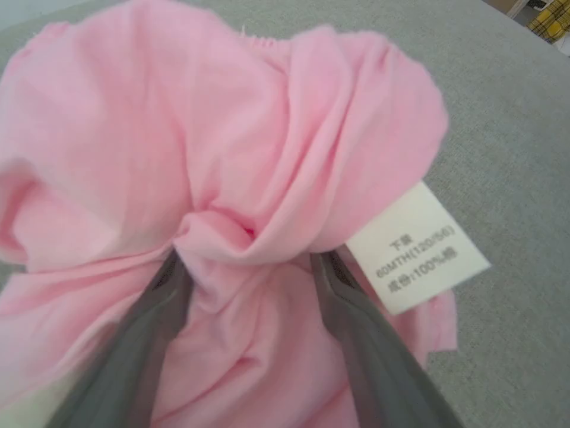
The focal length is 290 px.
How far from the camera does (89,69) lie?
0.075 metres

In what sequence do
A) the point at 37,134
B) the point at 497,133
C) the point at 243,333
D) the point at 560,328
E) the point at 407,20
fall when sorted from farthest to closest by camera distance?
the point at 407,20, the point at 497,133, the point at 560,328, the point at 243,333, the point at 37,134

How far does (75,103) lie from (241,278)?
0.067m

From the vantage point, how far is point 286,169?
0.262 ft

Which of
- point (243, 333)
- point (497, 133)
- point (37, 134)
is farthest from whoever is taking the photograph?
point (497, 133)

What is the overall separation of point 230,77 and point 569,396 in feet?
0.713

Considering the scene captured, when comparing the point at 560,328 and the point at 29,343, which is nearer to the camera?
the point at 29,343

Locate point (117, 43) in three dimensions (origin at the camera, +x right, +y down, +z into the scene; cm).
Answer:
(-4.6, -4.7, 7.7)

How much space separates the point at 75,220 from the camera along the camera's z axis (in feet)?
0.260

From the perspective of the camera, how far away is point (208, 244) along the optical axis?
0.269 ft

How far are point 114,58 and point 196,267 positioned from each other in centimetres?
6.3

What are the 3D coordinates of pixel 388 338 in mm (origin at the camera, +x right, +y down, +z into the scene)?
(24, 29, 68)

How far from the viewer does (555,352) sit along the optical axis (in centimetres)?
15.4

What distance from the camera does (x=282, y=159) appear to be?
80 millimetres

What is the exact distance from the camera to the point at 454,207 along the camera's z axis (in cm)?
18.3

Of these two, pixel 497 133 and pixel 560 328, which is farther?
pixel 497 133

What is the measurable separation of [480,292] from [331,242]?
0.118 m

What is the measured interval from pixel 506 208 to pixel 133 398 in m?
0.229

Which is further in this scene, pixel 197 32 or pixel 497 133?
pixel 497 133

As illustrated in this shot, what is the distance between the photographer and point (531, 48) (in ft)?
1.083

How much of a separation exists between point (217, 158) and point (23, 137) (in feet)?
0.167

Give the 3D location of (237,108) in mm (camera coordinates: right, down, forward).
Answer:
(-13, -29, 81)

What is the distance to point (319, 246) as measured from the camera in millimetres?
90
